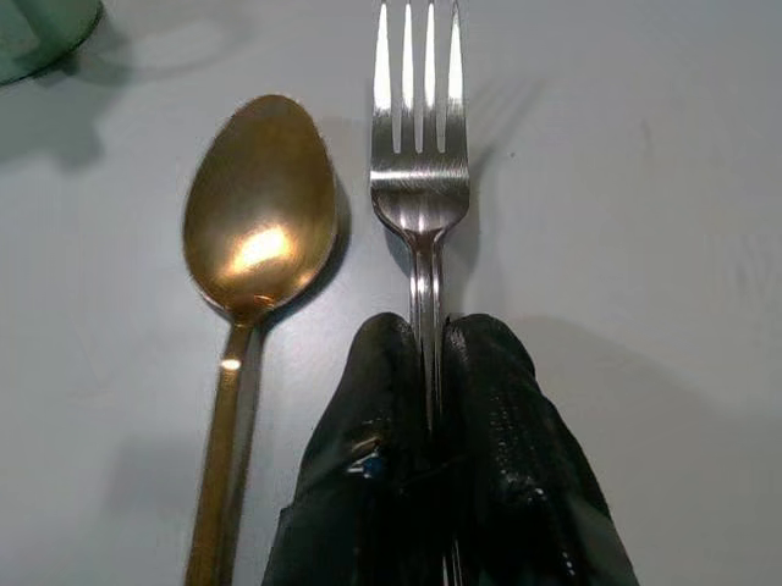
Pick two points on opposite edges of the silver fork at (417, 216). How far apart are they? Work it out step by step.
Physical span ≈ 2.0 cm
Edge pixels: (379, 216), (462, 216)
Span in pixels = 462 - 379 = 83 px
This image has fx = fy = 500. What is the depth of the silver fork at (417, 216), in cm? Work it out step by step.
Depth = focal length · physical span / span in pixels = 500 · 2.0 / 83 = 12.0 cm
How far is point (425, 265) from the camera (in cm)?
11.0
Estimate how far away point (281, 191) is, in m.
0.121
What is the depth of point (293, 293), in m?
0.116
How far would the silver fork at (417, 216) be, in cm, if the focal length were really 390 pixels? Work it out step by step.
Depth = focal length · physical span / span in pixels = 390 · 2.0 / 83 = 9.4 cm
